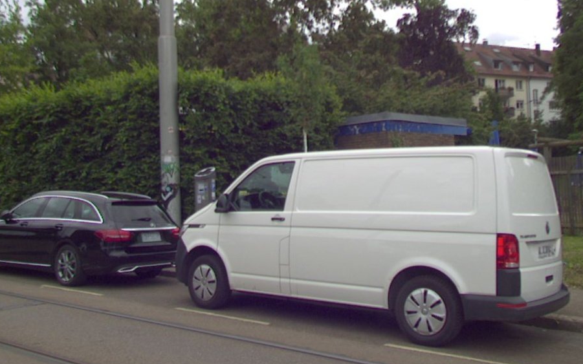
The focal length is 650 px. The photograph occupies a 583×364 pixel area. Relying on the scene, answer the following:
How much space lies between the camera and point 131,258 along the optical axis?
9.60 metres

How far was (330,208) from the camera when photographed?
697 centimetres

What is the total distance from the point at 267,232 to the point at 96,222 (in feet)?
10.9

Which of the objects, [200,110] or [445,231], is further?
[200,110]

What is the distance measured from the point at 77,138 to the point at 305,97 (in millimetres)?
5925

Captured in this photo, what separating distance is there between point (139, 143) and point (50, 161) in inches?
136

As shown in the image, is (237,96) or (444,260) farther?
(237,96)

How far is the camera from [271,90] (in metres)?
15.7

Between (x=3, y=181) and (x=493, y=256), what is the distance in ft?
52.8

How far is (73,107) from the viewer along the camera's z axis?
16.1 meters

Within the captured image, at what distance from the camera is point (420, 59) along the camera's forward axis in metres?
54.4

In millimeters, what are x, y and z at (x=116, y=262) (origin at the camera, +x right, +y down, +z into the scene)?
(-2591, 1157, 9502)

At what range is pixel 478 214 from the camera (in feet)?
19.8

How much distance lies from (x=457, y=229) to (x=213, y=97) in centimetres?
900

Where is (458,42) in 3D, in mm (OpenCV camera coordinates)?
(13083, -10663, 50800)

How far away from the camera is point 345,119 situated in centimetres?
1709

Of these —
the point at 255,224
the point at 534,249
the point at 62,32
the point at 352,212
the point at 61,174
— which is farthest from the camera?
the point at 62,32

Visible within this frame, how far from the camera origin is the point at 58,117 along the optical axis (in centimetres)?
1695

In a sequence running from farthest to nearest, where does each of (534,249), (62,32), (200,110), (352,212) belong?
1. (62,32)
2. (200,110)
3. (352,212)
4. (534,249)

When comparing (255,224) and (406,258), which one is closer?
(406,258)

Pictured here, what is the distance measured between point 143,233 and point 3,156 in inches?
406

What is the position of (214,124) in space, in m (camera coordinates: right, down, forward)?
(-1.75, -1.27, 14.57)

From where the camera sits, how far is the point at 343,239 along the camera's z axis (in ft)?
22.4
